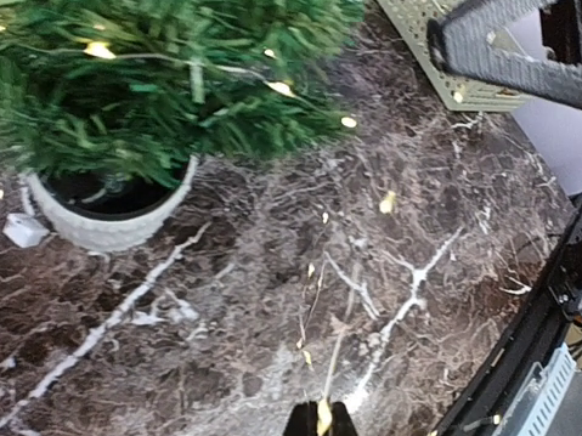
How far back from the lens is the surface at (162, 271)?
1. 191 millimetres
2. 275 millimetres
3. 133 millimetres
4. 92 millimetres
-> 2
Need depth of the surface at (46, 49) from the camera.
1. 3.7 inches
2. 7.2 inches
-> 1
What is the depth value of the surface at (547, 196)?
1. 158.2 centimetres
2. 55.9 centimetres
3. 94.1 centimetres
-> 2
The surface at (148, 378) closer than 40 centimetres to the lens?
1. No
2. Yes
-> 2
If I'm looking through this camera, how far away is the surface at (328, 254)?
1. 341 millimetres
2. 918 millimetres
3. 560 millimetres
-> 1
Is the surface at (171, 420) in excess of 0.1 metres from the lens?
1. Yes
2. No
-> 1
